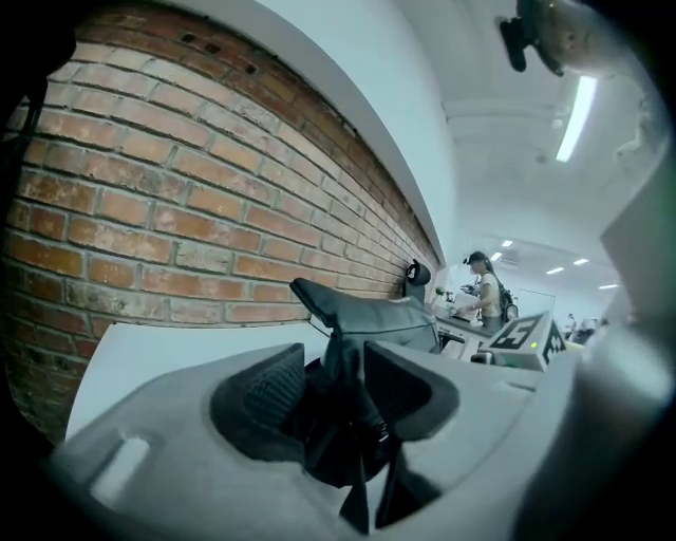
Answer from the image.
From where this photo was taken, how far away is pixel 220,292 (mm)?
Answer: 304 millimetres, roughly.
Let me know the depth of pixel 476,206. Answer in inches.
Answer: Somewhere near 83 inches.
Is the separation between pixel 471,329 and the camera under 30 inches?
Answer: No.
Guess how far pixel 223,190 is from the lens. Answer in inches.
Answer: Pixel 223,190 sits about 11 inches away.
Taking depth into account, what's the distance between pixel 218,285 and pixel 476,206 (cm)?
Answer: Roughly 339 centimetres.
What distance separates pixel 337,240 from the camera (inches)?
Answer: I'd estimate 21 inches.
